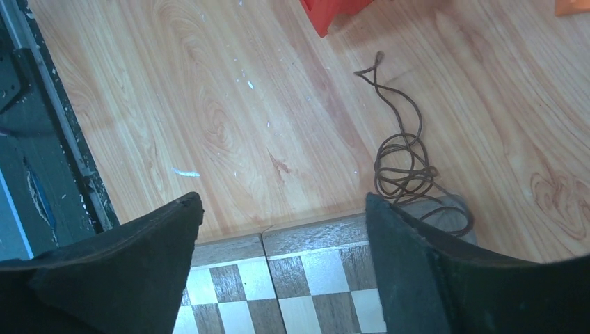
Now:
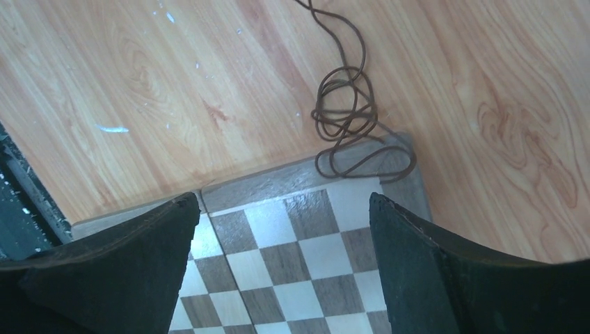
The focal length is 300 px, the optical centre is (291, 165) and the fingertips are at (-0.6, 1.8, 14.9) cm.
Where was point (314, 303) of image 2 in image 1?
out of view
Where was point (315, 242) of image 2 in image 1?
[367, 294]
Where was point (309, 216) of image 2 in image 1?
[363, 267]
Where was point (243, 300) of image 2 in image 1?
out of view
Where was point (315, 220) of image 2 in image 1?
[369, 272]
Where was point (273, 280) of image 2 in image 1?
[322, 329]
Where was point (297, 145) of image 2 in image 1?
[353, 199]
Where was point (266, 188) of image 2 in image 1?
[323, 237]
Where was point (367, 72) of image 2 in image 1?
[422, 139]
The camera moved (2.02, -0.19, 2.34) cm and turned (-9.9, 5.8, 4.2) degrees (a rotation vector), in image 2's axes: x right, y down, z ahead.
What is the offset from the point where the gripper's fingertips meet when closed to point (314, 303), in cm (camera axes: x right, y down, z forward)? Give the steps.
Same point in image 1: out of view, so can't triangulate
Depth ≈ 21.2 cm
Right of the camera = (x − centre x) × depth ÷ focal length = (314 − 291) × 21.2 ÷ 300 = 1.6 cm
Down from the camera = (y − centre y) × depth ÷ focal length = (303 − 165) × 21.2 ÷ 300 = 9.8 cm
From the fingertips = (right, down, depth) − fingertips = (1.6, 9.8, 21.2) − (-0.6, 1.8, 14.9) = (2.2, 8.0, 6.3) cm
Is that point where the fingertips would close? no
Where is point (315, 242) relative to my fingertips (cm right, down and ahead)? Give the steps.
Same point in image 1: (367, 294)
Lens distortion: small
With the camera's turn undone = (367, 294) rotated by (9.9, -5.8, -4.2) degrees = (339, 230)
Disparity in x = 339 − 315 = 24 px
Pixels from centre = 339 − 291 = 48 px
Depth = (focal length × move right − pixels from centre × move ahead) ÷ disparity = (300 × 2.02 − 48 × 2.34) ÷ 24 = (606 − 112.32) ÷ 24 = 493.68 ÷ 24 = 20.6 cm
Right of the camera = (x − centre x) × depth ÷ focal length = (315 − 291) × 20.6 ÷ 300 = 1.6 cm
Down from the camera = (y − centre y) × depth ÷ focal length = (242 − 165) × 20.6 ÷ 300 = 5.3 cm
From the fingertips = (right, down, depth) − fingertips = (1.6, 5.3, 20.6) − (-0.6, 1.8, 14.9) = (2.2, 3.5, 5.7) cm
Is that point where the fingertips would close? no
